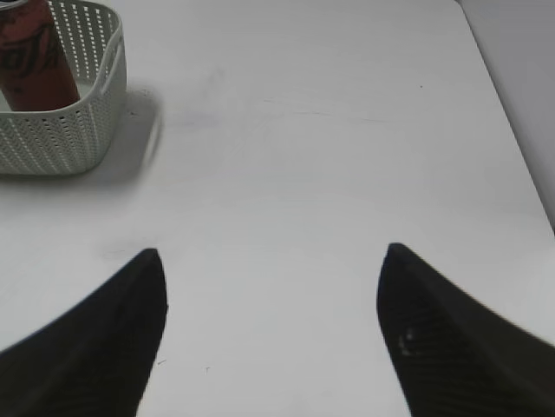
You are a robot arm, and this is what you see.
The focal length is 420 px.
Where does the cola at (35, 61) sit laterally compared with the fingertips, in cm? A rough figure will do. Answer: 17 centimeters to the left.
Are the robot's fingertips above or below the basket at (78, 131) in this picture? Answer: Below.
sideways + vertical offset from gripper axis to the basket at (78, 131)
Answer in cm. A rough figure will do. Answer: 15 centimeters to the left and 2 centimeters down.
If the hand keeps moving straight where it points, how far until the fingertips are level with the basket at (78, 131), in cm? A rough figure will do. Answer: 22 centimeters.
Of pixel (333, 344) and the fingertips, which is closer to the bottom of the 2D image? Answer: Pixel (333, 344).
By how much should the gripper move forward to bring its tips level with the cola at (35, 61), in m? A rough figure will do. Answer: 0.24 meters.
